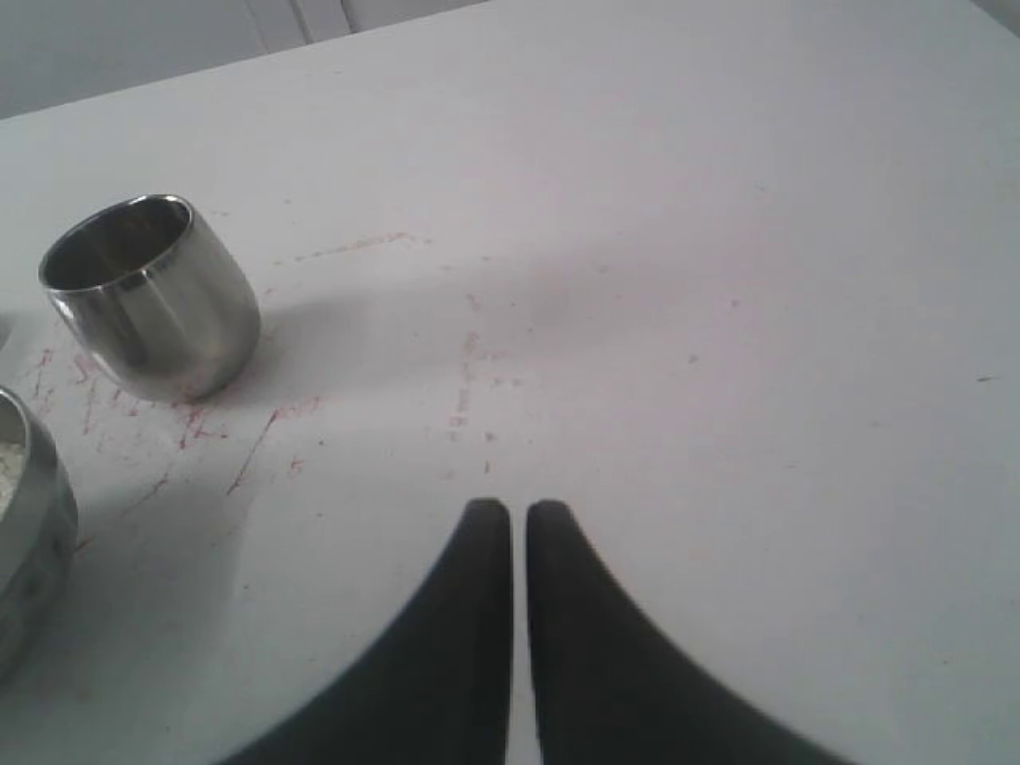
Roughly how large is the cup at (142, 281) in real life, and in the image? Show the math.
Actual span ~ 9.7 cm
Edge pixels: (94, 214), (218, 388)
Apparent span = sqrt((218 - 94)**2 + (388 - 214)**2) = 214 px
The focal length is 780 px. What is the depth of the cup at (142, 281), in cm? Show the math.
Depth = focal length * actual span / apparent span = 780 * 9.7 / 214 = 35.4 cm
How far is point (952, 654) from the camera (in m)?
0.23
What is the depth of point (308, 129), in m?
0.57
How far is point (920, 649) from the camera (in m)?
0.23
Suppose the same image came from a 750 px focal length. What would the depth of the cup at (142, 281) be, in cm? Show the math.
Depth = focal length * actual span / apparent span = 750 * 9.7 / 214 = 34.0 cm
